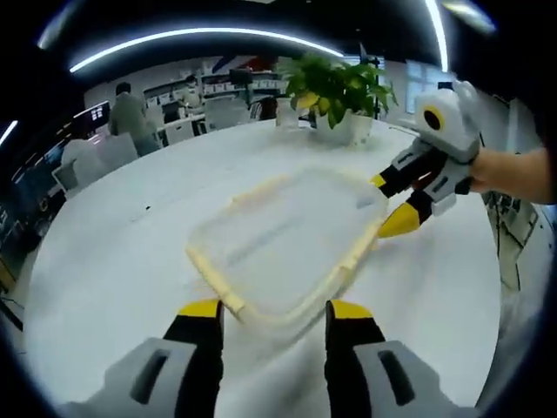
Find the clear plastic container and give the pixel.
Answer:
[287, 244]

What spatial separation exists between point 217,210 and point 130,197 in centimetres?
29.0

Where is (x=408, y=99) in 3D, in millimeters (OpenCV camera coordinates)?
(3265, -2849, 2909)

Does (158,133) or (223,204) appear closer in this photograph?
(223,204)

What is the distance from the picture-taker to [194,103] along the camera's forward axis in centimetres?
358.1

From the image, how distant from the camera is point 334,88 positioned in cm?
41.9

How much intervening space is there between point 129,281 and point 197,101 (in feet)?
15.83

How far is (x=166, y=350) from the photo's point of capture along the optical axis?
47 mm

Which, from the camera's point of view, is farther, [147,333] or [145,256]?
[145,256]

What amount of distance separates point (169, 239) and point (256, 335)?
0.607 ft

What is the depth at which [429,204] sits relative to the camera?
0.13m

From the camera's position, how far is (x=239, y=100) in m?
2.43

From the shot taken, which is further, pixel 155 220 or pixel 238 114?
pixel 238 114

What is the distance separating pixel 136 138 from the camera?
5.276 ft

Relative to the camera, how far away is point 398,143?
0.65 meters

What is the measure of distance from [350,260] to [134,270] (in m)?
0.26

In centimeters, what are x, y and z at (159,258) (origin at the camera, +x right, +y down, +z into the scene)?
(-15.5, 5.6, 20.5)

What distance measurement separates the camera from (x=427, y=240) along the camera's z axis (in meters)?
0.20

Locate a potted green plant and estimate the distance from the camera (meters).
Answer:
(340, 97), 0.430 meters

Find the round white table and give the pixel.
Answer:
(112, 262)
